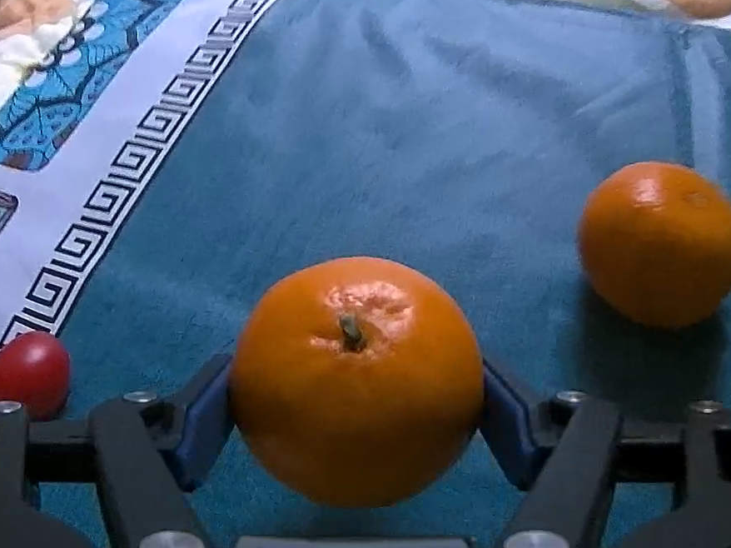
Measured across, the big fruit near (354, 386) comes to 0.050 m.
